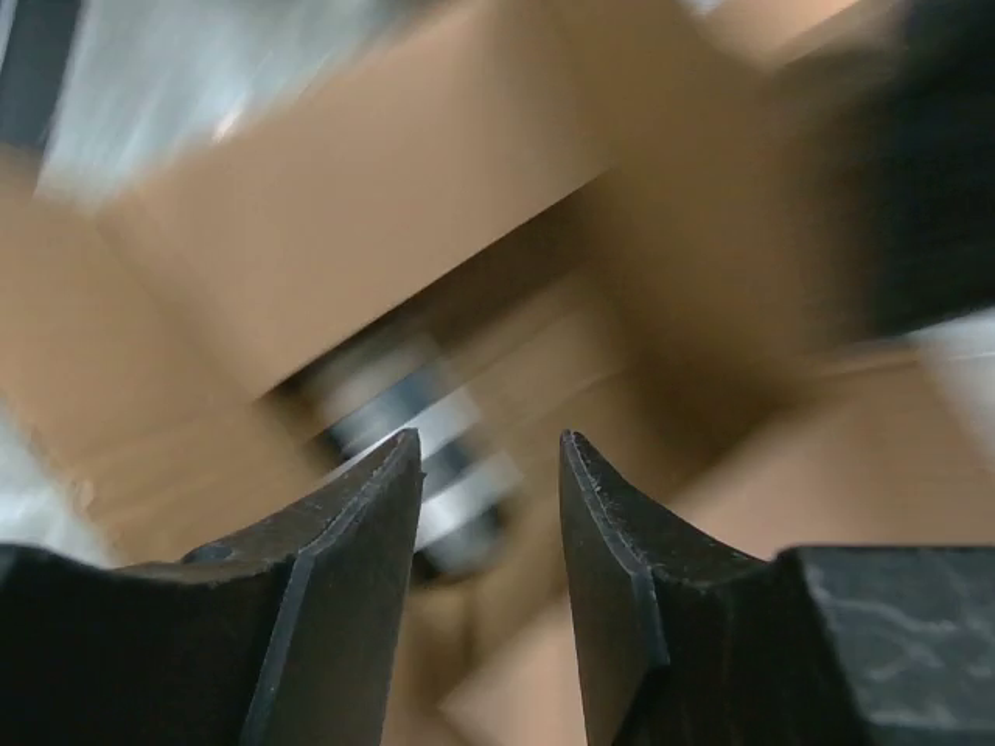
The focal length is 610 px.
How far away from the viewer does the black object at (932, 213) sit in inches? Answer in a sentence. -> From where the picture was taken, the black object at (932, 213) is about 5.4in away.
